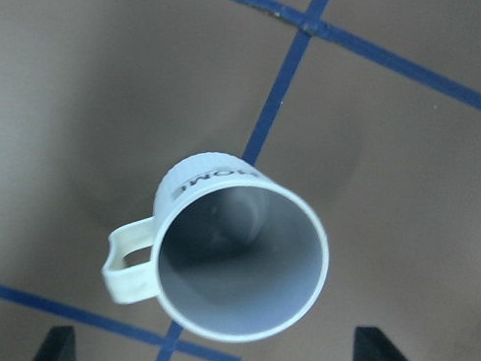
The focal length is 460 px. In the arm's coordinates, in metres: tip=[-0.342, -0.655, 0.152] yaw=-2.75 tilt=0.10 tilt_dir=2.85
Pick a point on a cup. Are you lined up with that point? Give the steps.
Cup: at (245, 249)
Going straight down, the gripper lands at: (178, 224)
Error right in the image ≈ 0.044 m
Error up in the image ≈ -0.017 m
Image right, in the arm's axes = (cos(yaw), sin(yaw)) = (cos(-2.75), sin(-2.75)) = (-0.924, -0.382)
Image up, in the arm's axes = (-sin(yaw), cos(yaw)) = (0.382, -0.924)
Move = error right * image right + error up * image up = 0.044 * (-0.924, -0.382) + (-0.017) * (0.382, -0.924) = (-0.047, -0.001) m
Target = tip + move = (-0.342, -0.655) + (-0.047, -0.001) = (-0.389, -0.656) m
Distance to move = sqrt((-0.047)^2 + (-0.001)^2) = 0.047 m
Lined up (within 0.02 m)? 0.047 >= 0.02, so no
